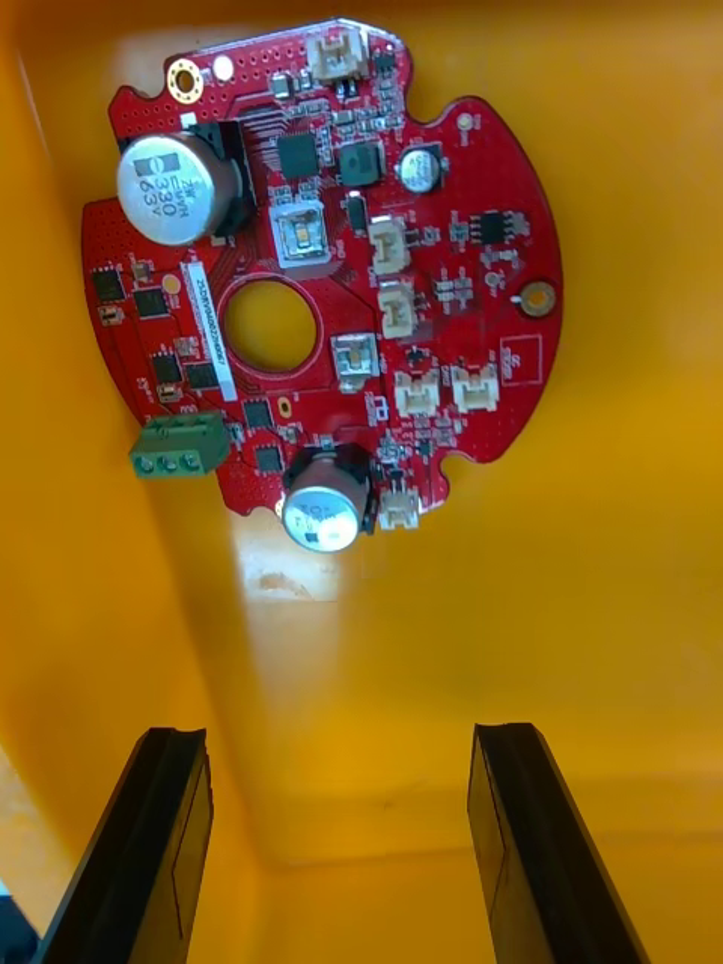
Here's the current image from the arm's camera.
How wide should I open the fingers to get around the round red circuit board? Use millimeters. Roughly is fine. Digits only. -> 91
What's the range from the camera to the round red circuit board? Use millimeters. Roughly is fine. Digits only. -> 110
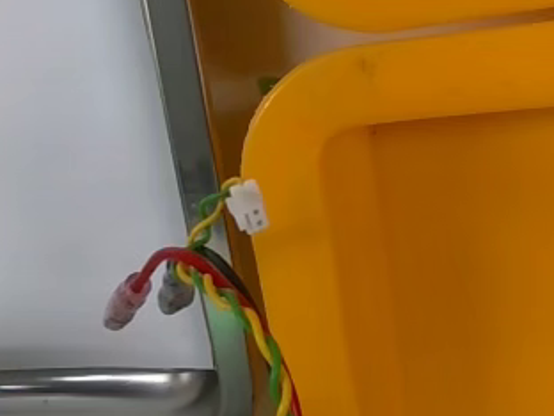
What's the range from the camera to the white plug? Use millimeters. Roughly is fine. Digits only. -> 139
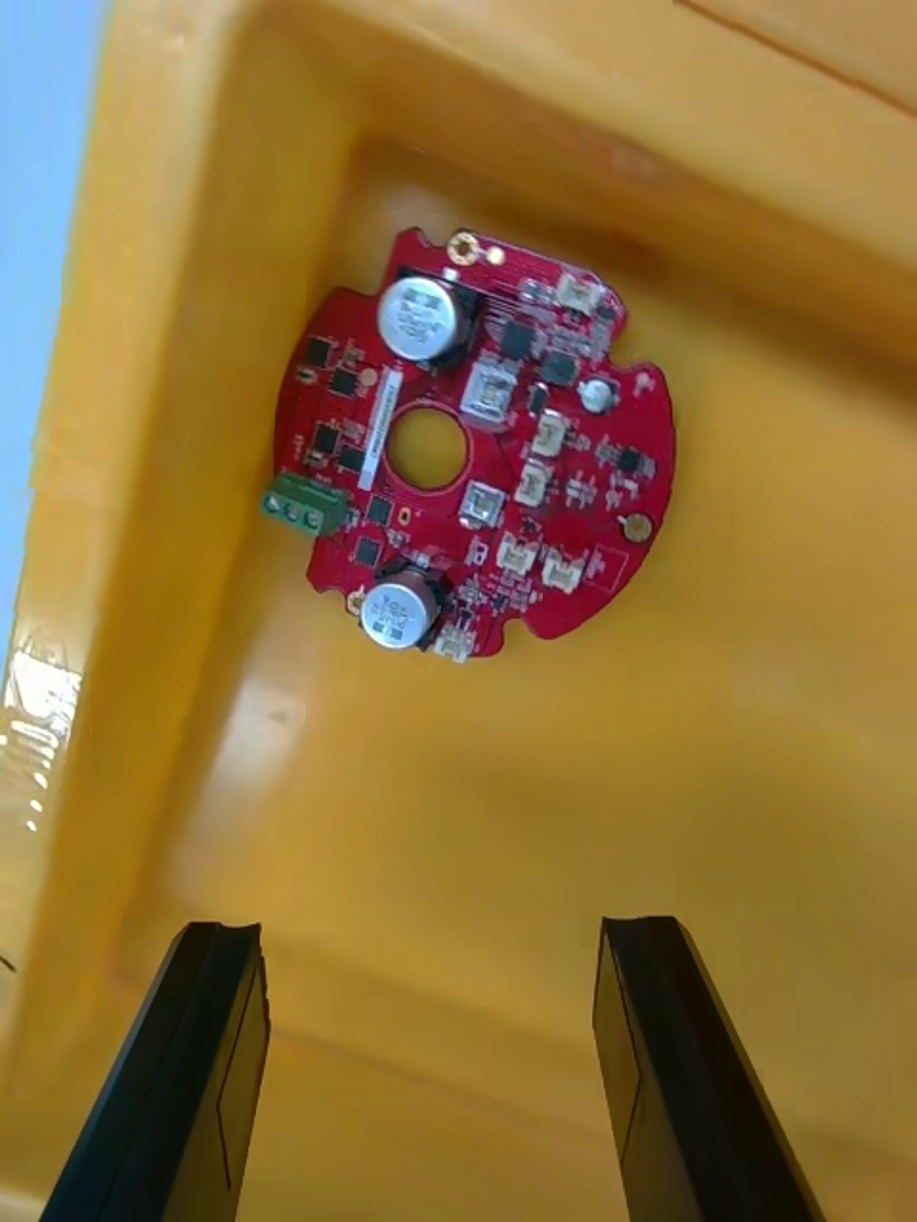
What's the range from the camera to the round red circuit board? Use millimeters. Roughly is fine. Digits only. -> 167
